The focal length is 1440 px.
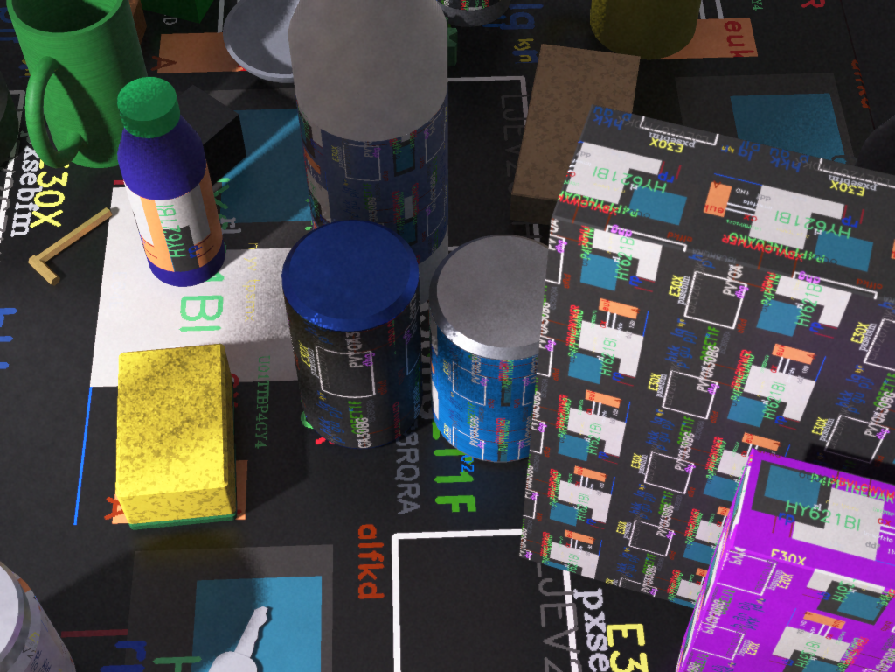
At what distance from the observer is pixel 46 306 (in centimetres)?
82.6

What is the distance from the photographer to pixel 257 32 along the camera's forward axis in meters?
0.936

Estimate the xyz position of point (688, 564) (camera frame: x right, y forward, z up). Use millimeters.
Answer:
(115, 686, -109)

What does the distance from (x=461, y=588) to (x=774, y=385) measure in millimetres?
246

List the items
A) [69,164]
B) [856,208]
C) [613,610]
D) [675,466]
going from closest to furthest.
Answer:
[856,208]
[675,466]
[613,610]
[69,164]

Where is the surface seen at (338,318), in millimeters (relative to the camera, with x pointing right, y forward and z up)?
(-51, 674, 8)

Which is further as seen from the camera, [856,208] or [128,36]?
[128,36]

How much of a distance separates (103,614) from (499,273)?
0.262 metres

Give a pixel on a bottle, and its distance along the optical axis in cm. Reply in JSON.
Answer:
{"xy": [169, 185], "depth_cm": 75.7}

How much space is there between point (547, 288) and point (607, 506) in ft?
0.532

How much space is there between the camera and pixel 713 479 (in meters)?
0.614

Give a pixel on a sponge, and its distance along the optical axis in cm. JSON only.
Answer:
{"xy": [176, 437], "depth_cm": 73.3}

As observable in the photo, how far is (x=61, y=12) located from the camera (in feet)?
2.801

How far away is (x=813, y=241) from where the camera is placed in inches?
19.54

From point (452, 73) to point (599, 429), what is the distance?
381 millimetres

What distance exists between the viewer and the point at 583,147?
0.520 metres

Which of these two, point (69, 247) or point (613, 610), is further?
point (69, 247)

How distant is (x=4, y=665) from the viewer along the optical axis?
0.613 m

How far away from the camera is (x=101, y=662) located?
0.709 m
